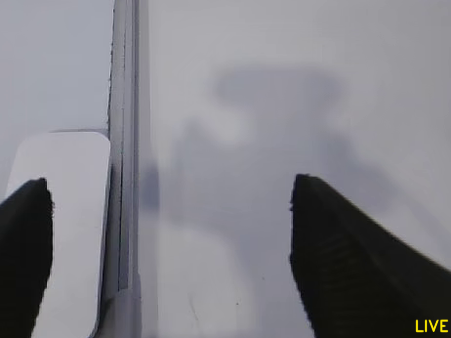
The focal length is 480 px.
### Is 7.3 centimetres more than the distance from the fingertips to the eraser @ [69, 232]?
no

